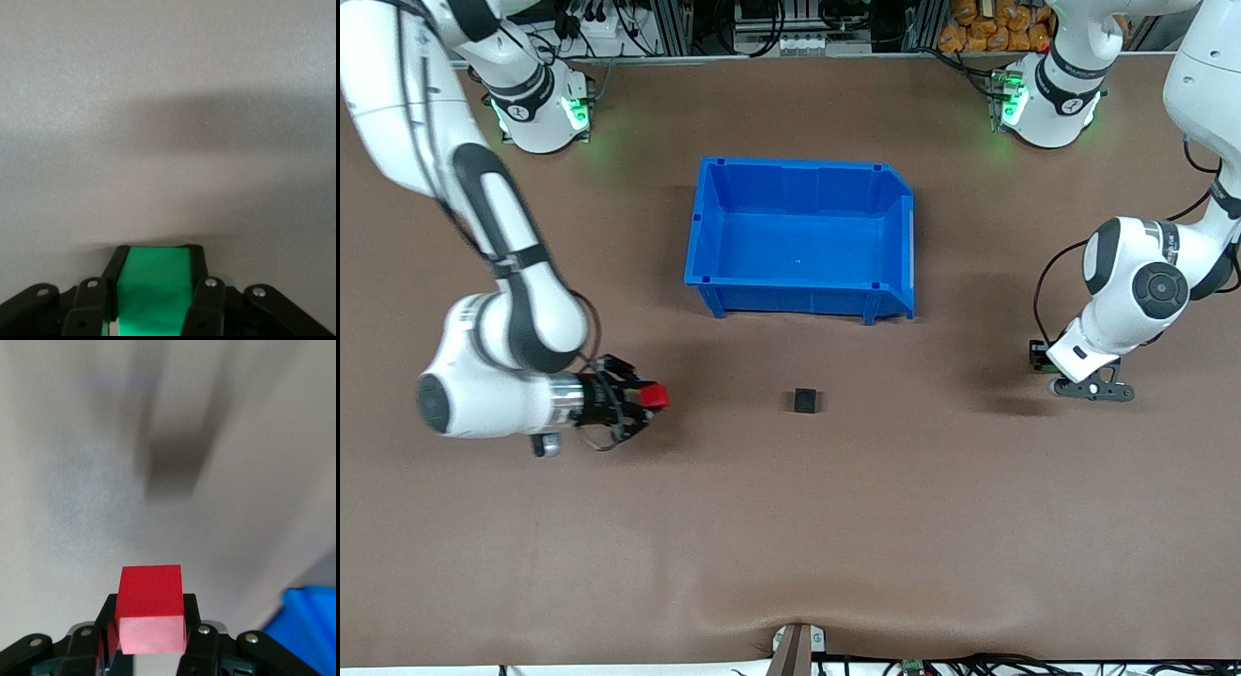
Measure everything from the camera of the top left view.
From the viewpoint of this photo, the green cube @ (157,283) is 5 in away.
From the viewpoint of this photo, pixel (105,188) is 6 in away.
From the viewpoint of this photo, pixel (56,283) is 6 in away.
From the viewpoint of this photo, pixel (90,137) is 6 in away.
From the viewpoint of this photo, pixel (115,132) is 6 in away.
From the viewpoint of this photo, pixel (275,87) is 5 in away.
